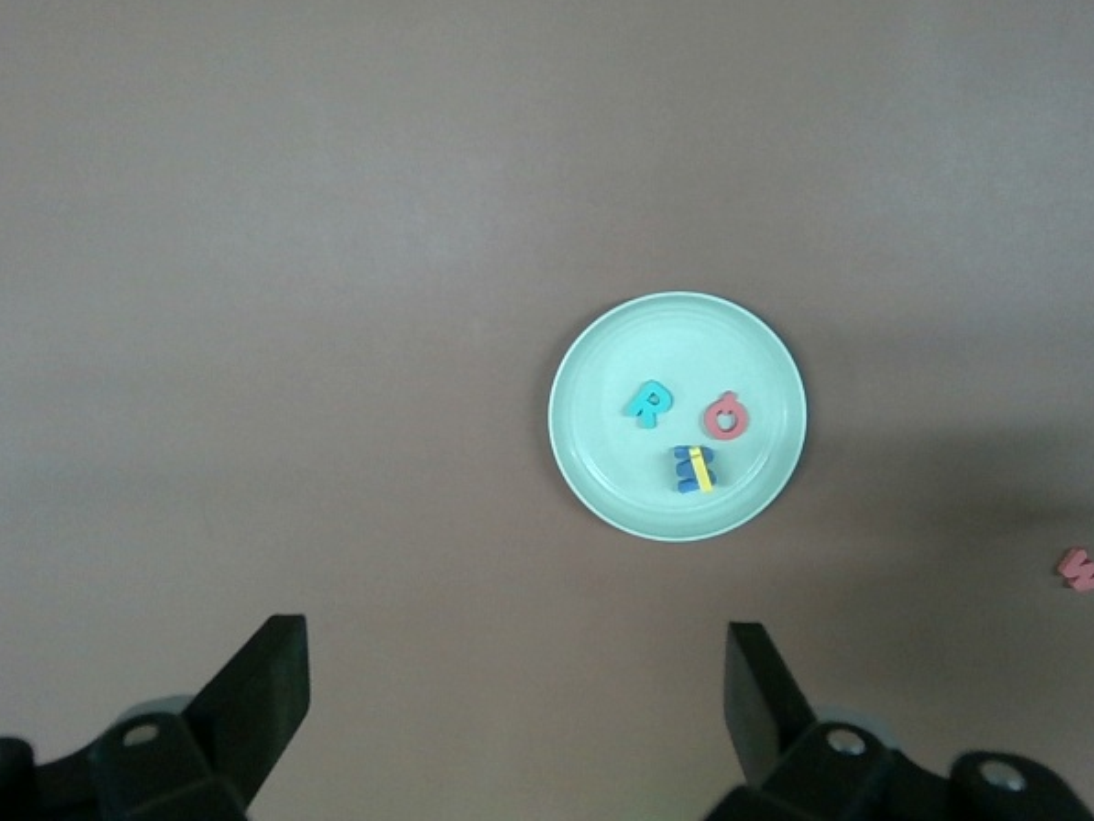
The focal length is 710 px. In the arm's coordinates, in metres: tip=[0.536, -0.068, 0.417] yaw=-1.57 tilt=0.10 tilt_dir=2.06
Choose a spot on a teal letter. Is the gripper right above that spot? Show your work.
Teal letter: pixel (651, 402)
Going straight down, the gripper lands at: (597, 394)
Offset right in the image: about 0.044 m
Offset up in the image: about -0.006 m
Image right, in the arm's axes = (cos(yaw), sin(yaw)) = (cos(-1.57), sin(-1.57)) = (0.001, -1.000)
Image up, in the arm's axes = (-sin(yaw), cos(yaw)) = (1.000, 0.001)
Move = offset right * image right + offset up * image up = 0.044 * (0.001, -1.000) + (-0.006) * (1.000, 0.001) = (-0.006, -0.044) m
Goal = tip + move = (0.536, -0.068) + (-0.006, -0.044) = (0.530, -0.112) m
Distance to move = sqrt((-0.006)^2 + (-0.044)^2) = 0.044 m
Lined up (within 0.02 m)? 0.044 >= 0.02, so no
